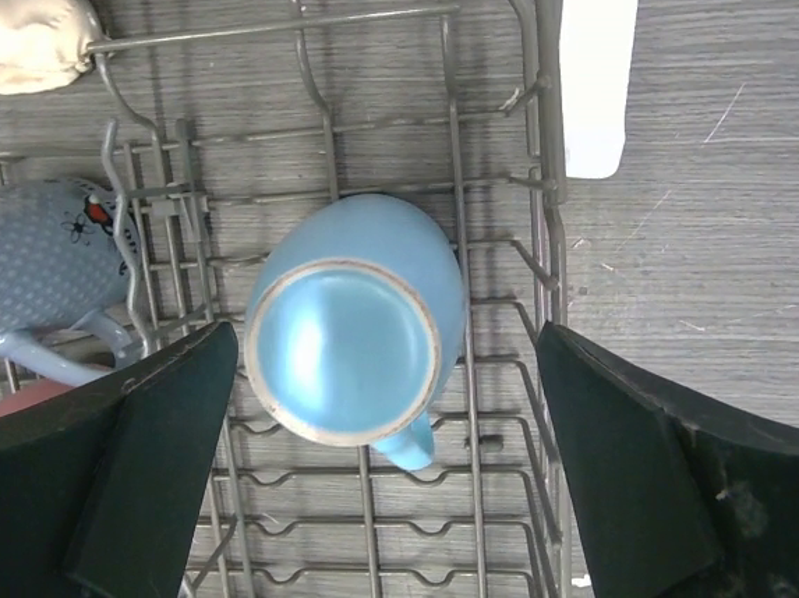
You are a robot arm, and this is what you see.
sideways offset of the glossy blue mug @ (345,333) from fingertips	0.011 metres left
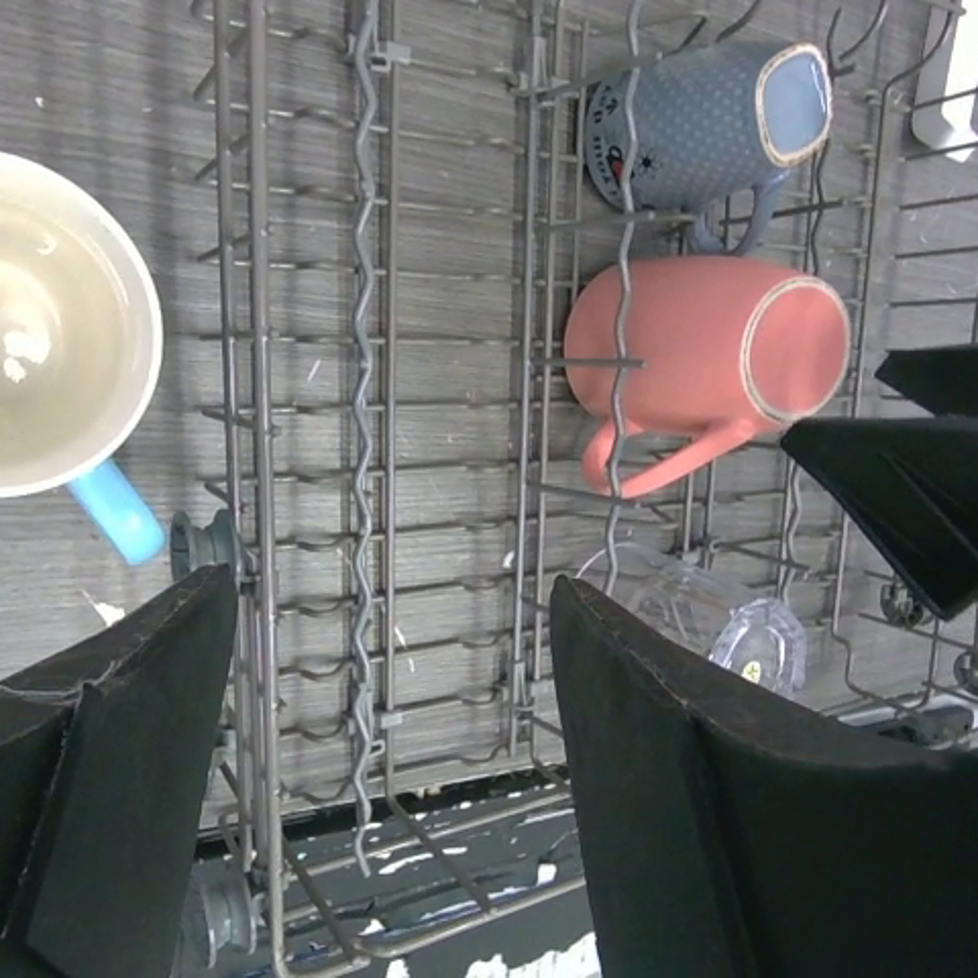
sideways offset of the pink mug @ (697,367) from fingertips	0.118 metres right
